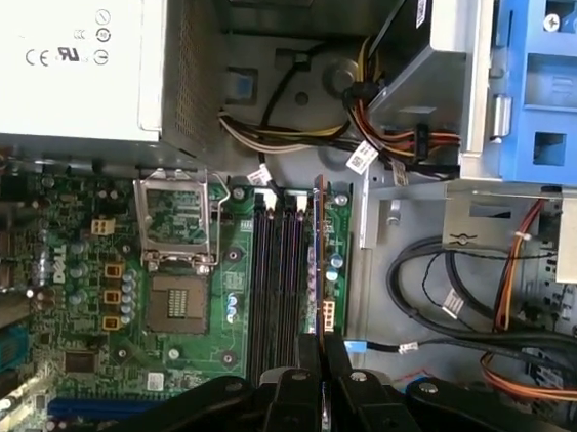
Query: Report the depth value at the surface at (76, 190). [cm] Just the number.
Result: 28.1
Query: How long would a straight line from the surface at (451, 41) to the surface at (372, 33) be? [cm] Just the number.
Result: 13.5
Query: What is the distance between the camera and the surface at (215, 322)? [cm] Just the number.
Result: 28.8
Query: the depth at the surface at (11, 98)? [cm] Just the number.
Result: 13.9
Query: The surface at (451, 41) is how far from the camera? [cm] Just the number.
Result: 13.9
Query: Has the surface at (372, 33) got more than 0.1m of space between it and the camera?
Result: yes
